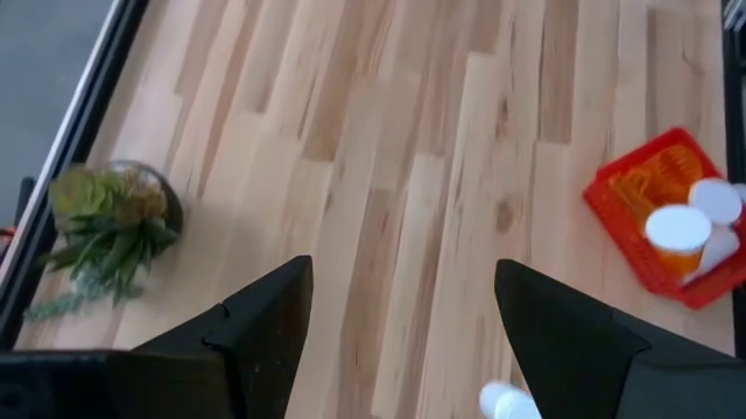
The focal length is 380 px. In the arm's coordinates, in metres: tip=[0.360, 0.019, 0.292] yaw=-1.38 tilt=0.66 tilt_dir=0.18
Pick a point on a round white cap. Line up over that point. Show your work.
Round white cap: pixel (677, 225)
Spot straight below the gripper: (383, 320)
Error right in the image ≈ 0.255 m
Error up in the image ≈ 0.076 m
Image right, in the arm's axes = (cos(yaw), sin(yaw)) = (cos(-1.38), sin(-1.38)) = (0.190, -0.982)
Image up, in the arm's axes = (-sin(yaw), cos(yaw)) = (0.982, 0.190)
Move = error right · image right + error up · image up = 0.255 · (0.190, -0.982) + 0.076 · (0.982, 0.190) = (0.123, -0.236) m
New position = tip + move = (0.360, 0.019) + (0.123, -0.236) = (0.483, -0.217) m
Length of the move = √(0.123² + (-0.236)²) = 0.266 m
Lined up already (within 0.02 m)? 0.266 ≥ 0.02, so no
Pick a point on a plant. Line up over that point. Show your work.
Plant: pixel (107, 201)
Spot straight below the gripper: (383, 320)
Error right in the image ≈ -0.245 m
Error up in the image ≈ 0.095 m
Image right, in the arm's axes = (cos(yaw), sin(yaw)) = (cos(-1.38), sin(-1.38)) = (0.190, -0.982)
Image up, in the arm's axes = (-sin(yaw), cos(yaw)) = (0.982, 0.190)
Move = error right · image right + error up · image up = -0.245 · (0.190, -0.982) + 0.095 · (0.982, 0.190) = (0.047, 0.259) m
New position = tip + move = (0.360, 0.019) + (0.047, 0.259) = (0.407, 0.278) m
Length of the move = √(0.047² + 0.259²) = 0.263 m
Lined up already (within 0.02 m)? 0.263 ≥ 0.02, so no
